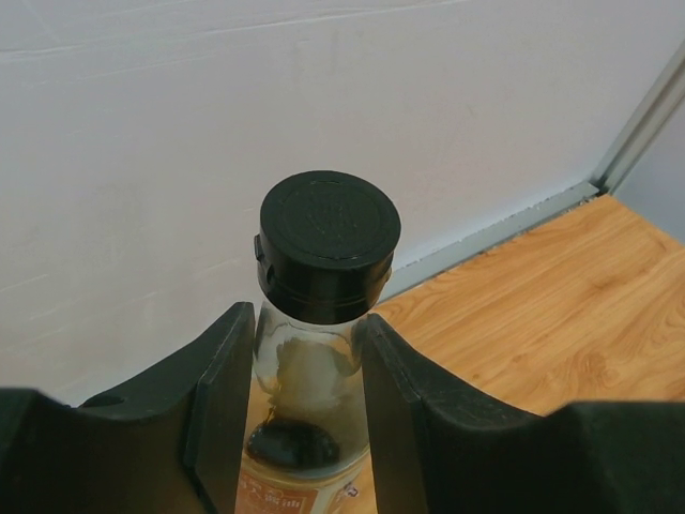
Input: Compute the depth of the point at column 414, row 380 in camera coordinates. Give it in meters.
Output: 0.089
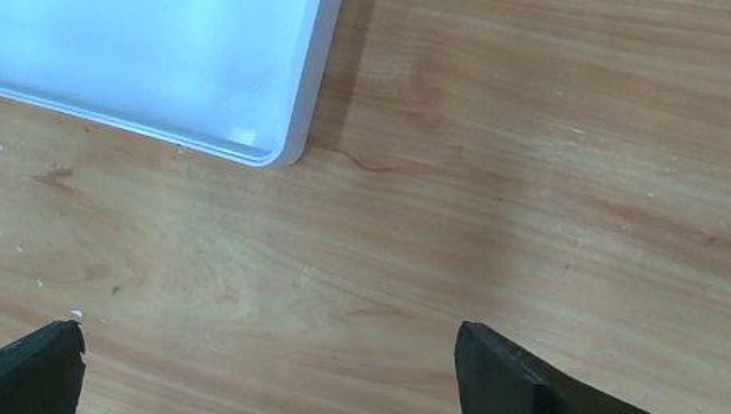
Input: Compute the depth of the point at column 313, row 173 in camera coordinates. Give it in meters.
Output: 0.325
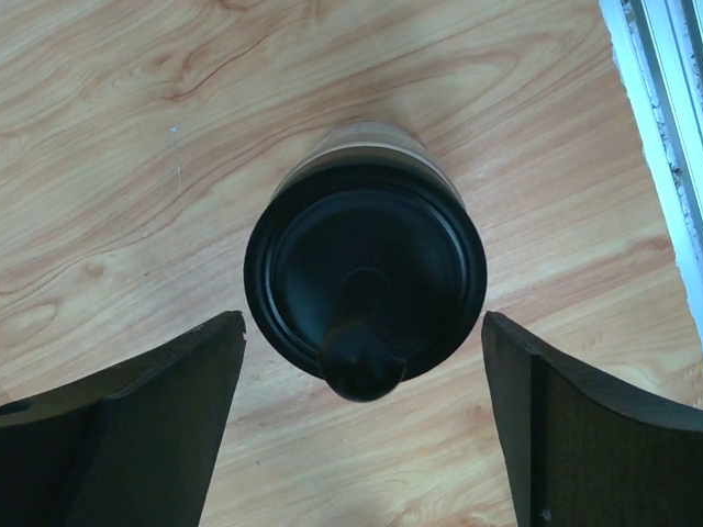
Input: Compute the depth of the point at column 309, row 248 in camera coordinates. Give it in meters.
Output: 0.115
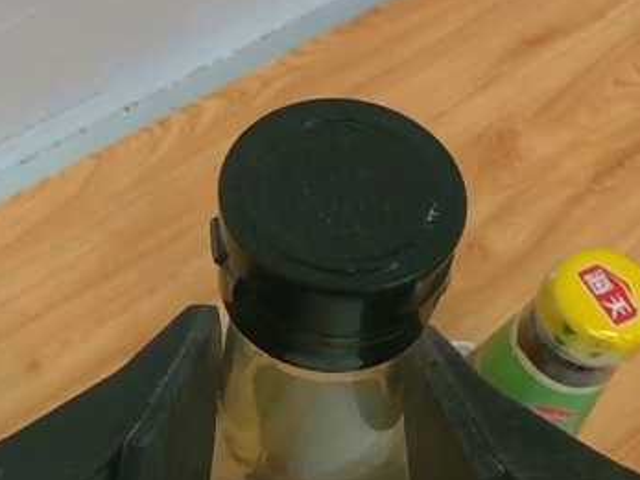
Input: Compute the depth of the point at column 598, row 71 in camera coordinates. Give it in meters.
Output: 0.555
